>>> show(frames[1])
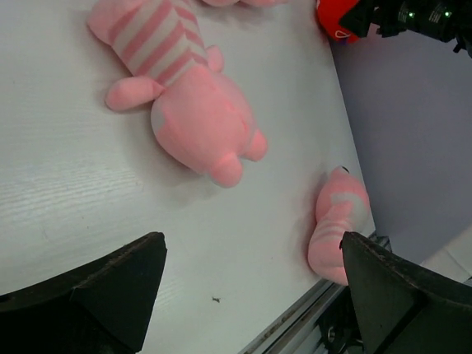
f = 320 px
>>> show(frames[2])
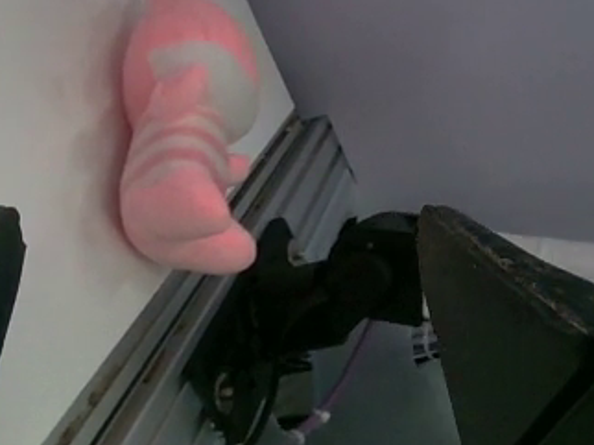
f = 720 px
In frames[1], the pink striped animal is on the right.
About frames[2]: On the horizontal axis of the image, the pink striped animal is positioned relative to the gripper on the left.
